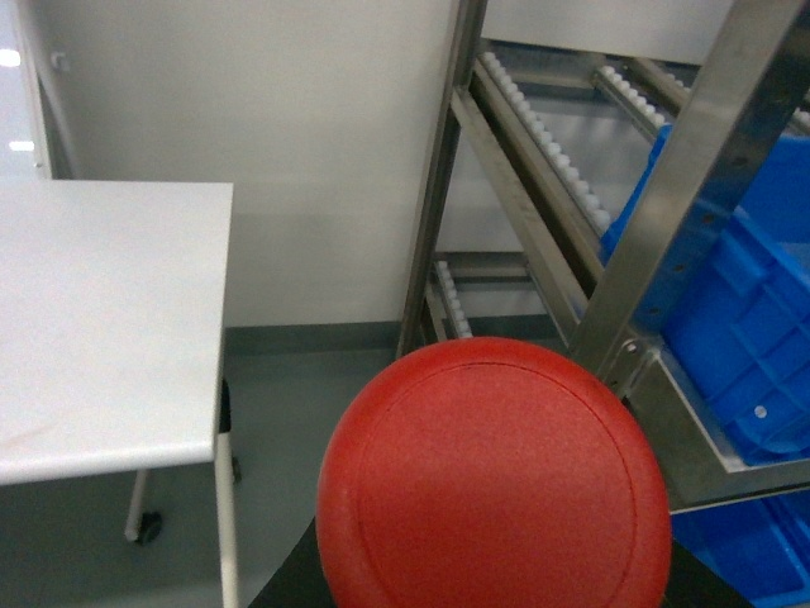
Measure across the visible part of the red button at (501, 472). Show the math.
Real size ≈ 4.5 cm
Opposite edges: (320, 472), (660, 472)
Size in pixels = 660 - 320 = 340 px
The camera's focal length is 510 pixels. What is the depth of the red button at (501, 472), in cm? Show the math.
Depth = focal length * real size / size in pixels = 510 * 4.5 / 340 = 6.8 cm
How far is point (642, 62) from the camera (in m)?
1.14
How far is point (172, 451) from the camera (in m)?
0.44
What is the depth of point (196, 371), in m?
0.50
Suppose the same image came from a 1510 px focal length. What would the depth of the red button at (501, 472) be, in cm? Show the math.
Depth = focal length * real size / size in pixels = 1510 * 4.5 / 340 = 20.0 cm
